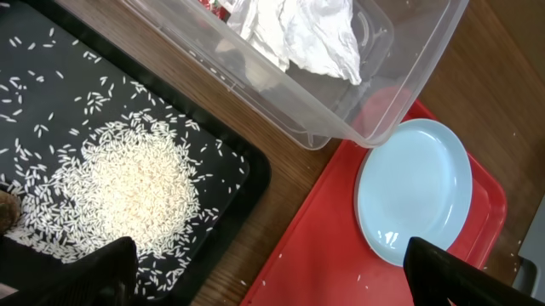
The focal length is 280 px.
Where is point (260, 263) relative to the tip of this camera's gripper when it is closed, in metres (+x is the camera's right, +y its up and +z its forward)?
(-0.013, -0.086, 0.204)

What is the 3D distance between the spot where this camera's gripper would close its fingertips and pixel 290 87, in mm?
124

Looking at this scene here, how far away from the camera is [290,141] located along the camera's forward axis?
0.999 feet

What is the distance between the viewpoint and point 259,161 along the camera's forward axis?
0.946ft

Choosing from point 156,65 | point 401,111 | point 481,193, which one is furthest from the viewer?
point 481,193

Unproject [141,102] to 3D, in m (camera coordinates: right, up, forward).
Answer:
(-0.120, 0.047, 0.251)

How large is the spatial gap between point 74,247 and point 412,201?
37.7 cm

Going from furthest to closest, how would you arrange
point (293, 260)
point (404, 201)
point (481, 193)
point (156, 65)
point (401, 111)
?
point (481, 193) > point (404, 201) > point (293, 260) > point (156, 65) > point (401, 111)

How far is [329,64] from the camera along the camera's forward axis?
11.68 inches

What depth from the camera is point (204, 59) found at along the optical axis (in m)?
0.267

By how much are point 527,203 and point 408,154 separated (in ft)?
0.900

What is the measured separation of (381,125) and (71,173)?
26.4 cm

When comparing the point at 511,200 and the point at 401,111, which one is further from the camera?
the point at 511,200

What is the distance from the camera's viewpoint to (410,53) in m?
0.261

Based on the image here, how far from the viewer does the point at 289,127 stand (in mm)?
300

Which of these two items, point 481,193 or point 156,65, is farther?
point 481,193

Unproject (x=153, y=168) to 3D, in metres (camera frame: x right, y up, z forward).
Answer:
(-0.111, -0.014, 0.256)

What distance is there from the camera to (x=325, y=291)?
32.5 centimetres

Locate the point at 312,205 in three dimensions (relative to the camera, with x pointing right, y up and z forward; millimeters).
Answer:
(45, -58, 314)

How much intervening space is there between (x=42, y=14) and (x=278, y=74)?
206 millimetres

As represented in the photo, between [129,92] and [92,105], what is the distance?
0.032 meters

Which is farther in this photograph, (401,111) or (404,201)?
(404,201)

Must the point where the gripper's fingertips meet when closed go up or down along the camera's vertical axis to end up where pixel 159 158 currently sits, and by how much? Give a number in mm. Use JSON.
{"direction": "up", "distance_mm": 30}

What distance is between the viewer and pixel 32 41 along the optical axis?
22.2cm

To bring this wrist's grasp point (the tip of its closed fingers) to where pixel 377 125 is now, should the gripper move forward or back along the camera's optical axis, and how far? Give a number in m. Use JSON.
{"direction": "forward", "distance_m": 0.131}

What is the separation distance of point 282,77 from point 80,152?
0.186 m

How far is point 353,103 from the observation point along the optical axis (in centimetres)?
31.4
